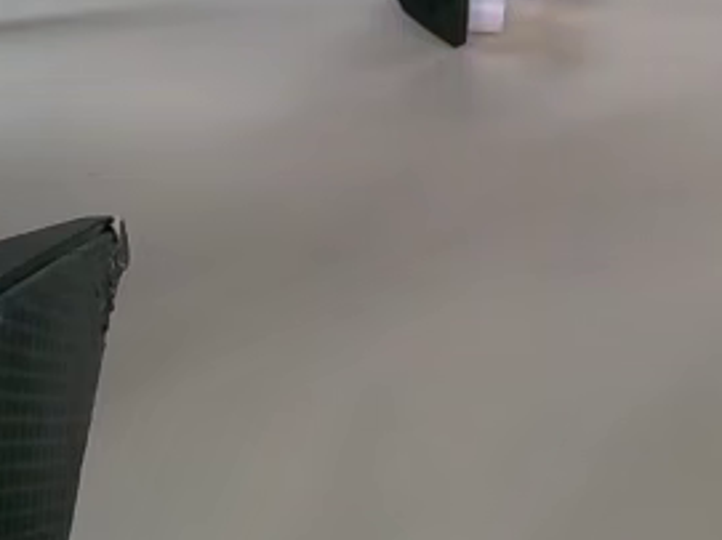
delta depth point column 390, row 296 vs point column 17, row 365? (in centimetres) Round it. Just the number.
Answer:
22
How much distance separates the camera from point column 43, row 323? (in centimetres) Round it. Just the number.
Answer:
8
From this vantage point, how far off is point column 86, row 22? (in centimetres) Round it. Just the number.
Answer:
43
